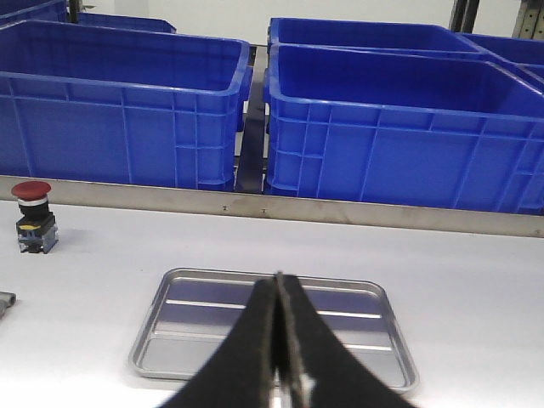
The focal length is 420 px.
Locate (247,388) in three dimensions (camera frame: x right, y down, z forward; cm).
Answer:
(-0.3, 3.0, 6.6)

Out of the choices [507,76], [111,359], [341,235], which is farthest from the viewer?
[507,76]

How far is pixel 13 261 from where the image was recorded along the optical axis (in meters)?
0.461

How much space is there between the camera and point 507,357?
1.268 feet

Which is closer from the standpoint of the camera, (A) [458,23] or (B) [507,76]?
(B) [507,76]

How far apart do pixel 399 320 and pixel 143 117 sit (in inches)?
15.41

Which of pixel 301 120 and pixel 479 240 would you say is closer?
pixel 301 120

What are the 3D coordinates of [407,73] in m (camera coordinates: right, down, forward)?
(0.265, -0.232, 0.809)

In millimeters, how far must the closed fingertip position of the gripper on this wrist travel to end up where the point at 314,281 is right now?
352

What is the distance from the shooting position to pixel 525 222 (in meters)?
0.608

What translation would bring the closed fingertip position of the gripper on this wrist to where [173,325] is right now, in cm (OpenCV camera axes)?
(-9.1, 8.8, 27.1)

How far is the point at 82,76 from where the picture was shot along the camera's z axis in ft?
2.672

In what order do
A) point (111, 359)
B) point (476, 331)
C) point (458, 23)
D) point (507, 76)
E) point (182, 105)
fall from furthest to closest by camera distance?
point (458, 23) → point (507, 76) → point (182, 105) → point (476, 331) → point (111, 359)

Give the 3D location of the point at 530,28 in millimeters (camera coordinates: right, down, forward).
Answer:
(950, -603, 1533)

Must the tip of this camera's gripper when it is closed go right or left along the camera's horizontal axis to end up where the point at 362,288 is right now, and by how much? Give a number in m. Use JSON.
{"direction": "right", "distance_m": 0.098}

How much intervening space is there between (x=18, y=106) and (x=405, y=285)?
525mm

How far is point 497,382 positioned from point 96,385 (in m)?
0.328

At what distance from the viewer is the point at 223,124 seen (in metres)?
0.553

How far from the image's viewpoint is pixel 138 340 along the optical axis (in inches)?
14.27

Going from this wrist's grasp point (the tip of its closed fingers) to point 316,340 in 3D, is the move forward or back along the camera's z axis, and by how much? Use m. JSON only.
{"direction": "back", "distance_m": 0.036}

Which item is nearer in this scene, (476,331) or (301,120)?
(476,331)

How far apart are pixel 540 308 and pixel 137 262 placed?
448 millimetres

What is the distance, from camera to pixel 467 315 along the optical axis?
1.437ft

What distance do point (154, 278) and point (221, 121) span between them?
0.217 m

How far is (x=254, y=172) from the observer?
2.151 ft

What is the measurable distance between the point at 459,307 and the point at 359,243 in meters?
0.147

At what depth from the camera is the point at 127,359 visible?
344 mm
